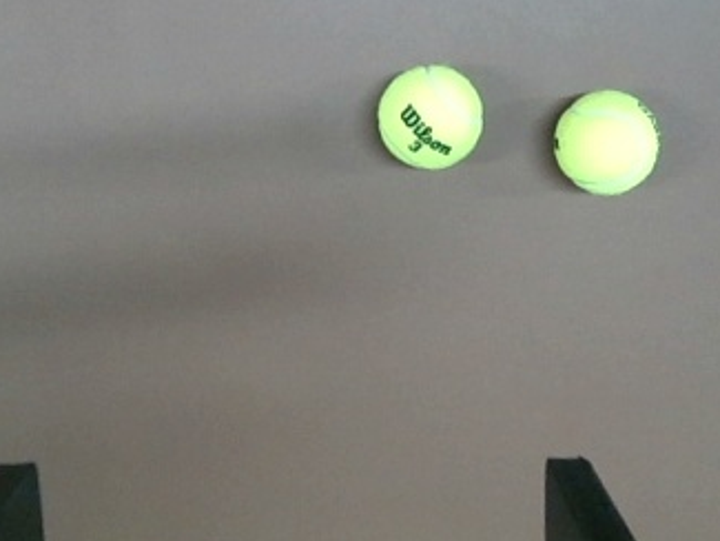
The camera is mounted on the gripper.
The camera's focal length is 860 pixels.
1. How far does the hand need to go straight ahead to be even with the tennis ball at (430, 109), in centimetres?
37.4
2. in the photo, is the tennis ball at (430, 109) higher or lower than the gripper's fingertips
higher
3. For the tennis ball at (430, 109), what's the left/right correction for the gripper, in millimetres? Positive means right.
64
